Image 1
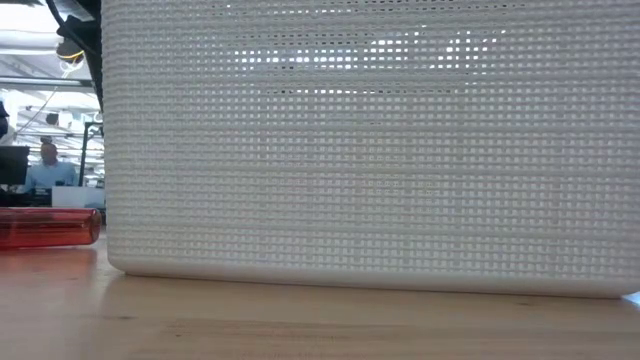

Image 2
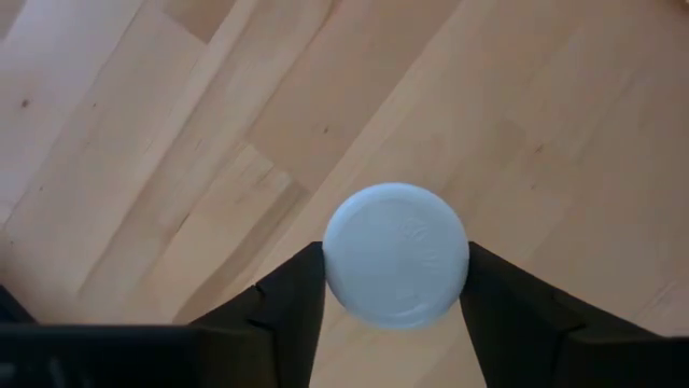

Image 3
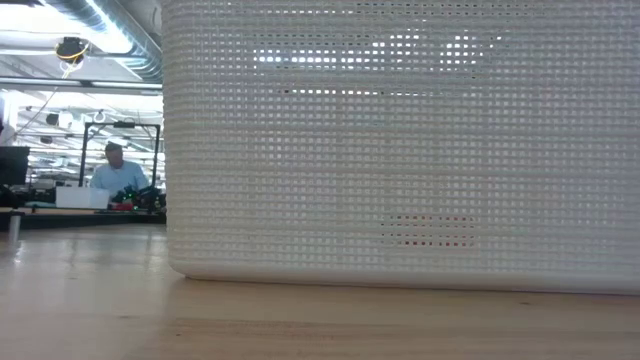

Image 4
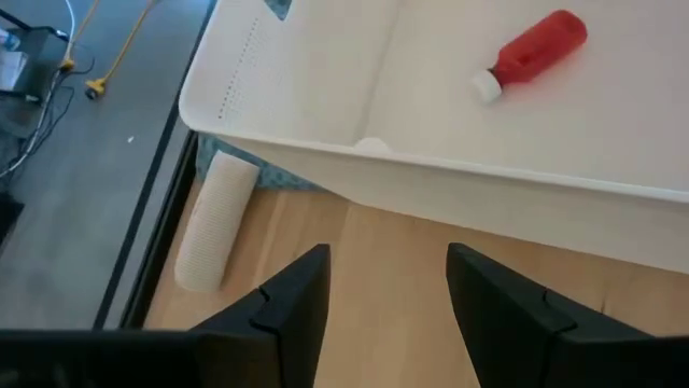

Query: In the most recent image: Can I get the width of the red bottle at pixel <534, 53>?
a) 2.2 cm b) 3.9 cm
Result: b) 3.9 cm
